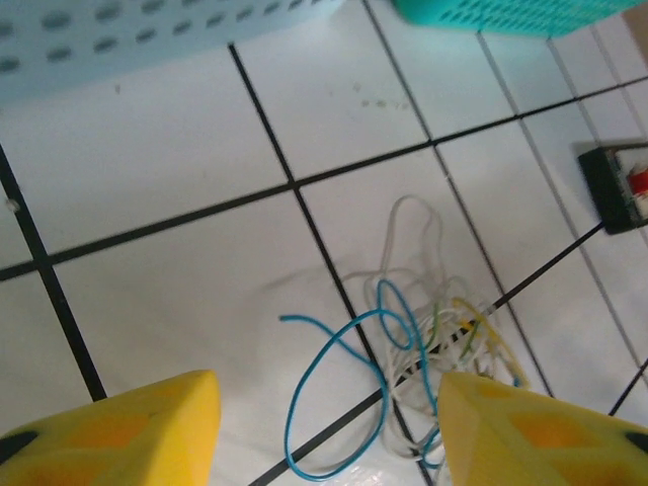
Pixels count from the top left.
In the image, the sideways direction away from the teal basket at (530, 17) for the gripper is left.
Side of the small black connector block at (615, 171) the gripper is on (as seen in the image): left
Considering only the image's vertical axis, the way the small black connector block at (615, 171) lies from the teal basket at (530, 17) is down.
